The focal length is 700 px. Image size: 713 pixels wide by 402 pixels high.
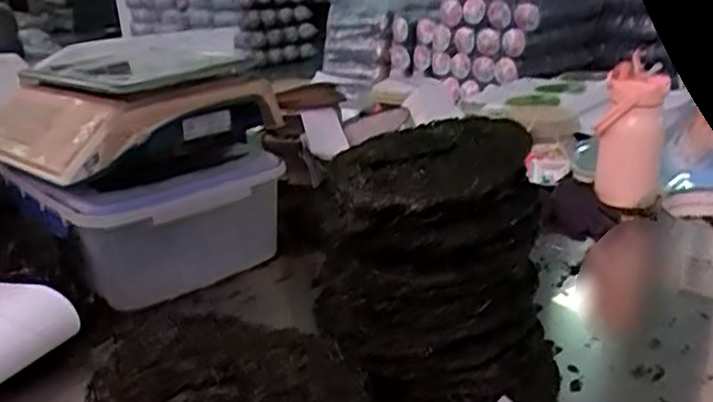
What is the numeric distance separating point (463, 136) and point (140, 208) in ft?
1.297

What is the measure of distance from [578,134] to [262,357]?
1.053m

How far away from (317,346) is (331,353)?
0.014 m

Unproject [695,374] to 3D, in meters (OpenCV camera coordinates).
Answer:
(0.344, 0.176, 0.707)

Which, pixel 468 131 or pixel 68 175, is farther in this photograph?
pixel 68 175

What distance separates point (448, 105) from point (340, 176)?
0.728 m

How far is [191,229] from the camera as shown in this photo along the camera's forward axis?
885 mm

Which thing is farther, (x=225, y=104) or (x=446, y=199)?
(x=225, y=104)

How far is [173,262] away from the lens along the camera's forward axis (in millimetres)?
945

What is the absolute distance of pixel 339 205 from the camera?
2.142ft

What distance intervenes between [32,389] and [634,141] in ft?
2.931

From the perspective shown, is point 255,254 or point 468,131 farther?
point 255,254

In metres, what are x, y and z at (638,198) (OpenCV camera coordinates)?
(0.445, -0.004, 1.101)

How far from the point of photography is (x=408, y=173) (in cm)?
64.9

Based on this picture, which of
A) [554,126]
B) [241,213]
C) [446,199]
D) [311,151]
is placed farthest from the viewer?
[554,126]

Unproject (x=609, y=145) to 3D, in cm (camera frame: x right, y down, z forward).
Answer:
(39.5, -8.7, 108.7)

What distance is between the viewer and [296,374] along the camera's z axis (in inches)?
22.05

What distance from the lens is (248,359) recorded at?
575 mm

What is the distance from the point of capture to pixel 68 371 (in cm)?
74.8

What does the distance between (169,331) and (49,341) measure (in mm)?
221

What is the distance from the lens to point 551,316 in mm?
817

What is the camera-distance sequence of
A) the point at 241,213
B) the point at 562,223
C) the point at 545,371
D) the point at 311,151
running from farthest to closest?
the point at 311,151, the point at 562,223, the point at 241,213, the point at 545,371

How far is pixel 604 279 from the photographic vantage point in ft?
3.023
